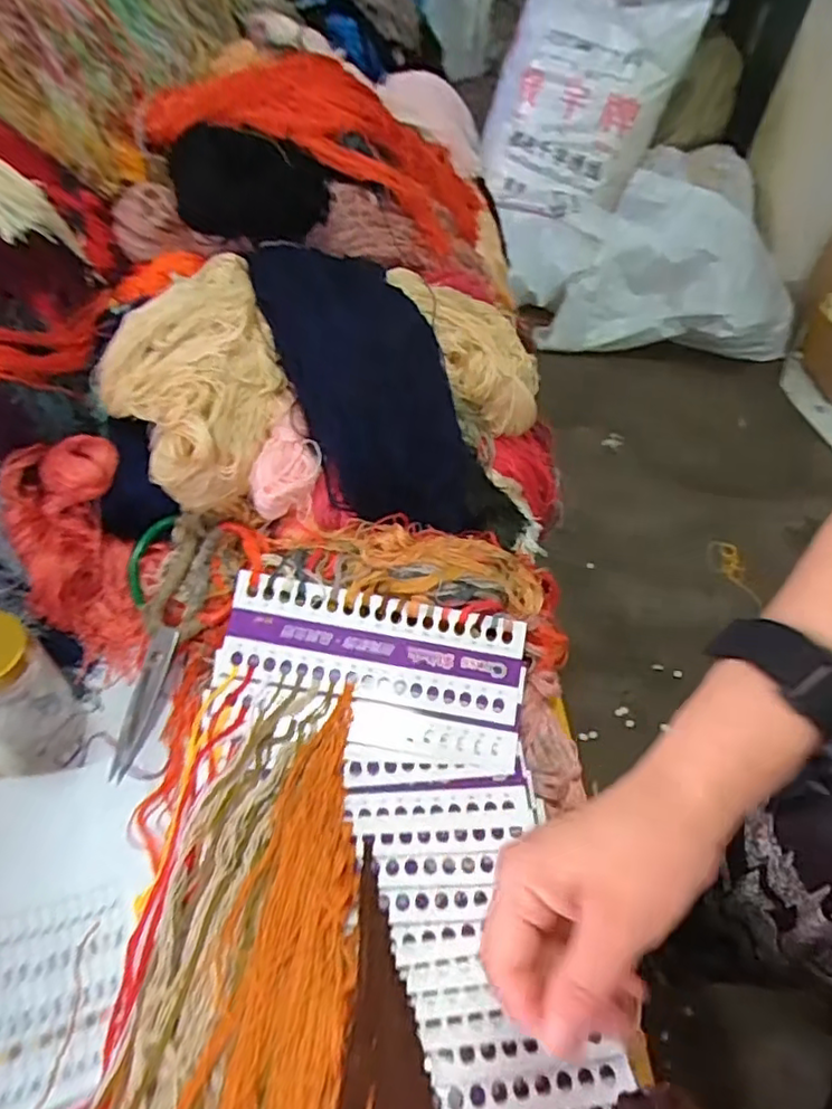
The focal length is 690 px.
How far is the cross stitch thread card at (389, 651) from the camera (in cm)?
56.2
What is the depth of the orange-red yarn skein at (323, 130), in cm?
72.6
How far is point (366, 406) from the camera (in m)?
0.549
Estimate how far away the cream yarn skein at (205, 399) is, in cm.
58.3
